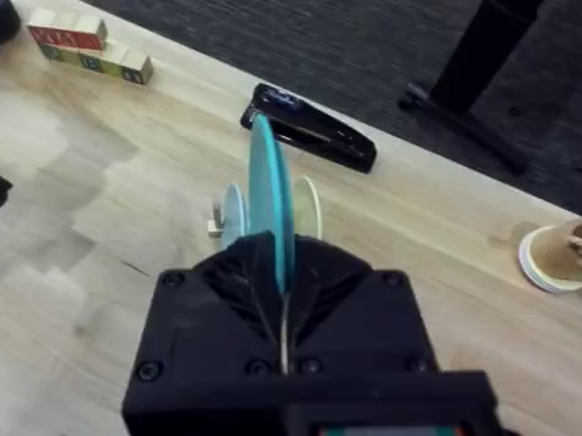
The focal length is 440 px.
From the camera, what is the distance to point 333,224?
551 mm

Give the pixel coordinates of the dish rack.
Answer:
(216, 221)

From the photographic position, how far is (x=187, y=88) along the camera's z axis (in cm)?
61.4

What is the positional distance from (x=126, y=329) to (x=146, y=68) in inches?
13.67

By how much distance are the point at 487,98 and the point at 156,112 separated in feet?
5.190

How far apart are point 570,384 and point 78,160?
2.072ft

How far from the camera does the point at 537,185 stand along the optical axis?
5.418 feet

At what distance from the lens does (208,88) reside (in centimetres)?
61.8

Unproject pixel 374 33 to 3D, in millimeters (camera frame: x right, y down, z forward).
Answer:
(358, -792, 1903)

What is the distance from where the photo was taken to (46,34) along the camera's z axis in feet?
1.870

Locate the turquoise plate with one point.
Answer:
[273,182]

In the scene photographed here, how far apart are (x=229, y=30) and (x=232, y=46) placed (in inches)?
3.45

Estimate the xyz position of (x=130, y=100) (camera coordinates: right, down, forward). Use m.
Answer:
(-0.218, -0.160, 0.597)

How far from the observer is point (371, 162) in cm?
57.1

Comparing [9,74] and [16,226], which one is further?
[9,74]

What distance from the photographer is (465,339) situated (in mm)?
508

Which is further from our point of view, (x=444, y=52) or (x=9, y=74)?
(x=444, y=52)

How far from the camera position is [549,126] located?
1765mm

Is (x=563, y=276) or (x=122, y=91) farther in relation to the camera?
(x=122, y=91)
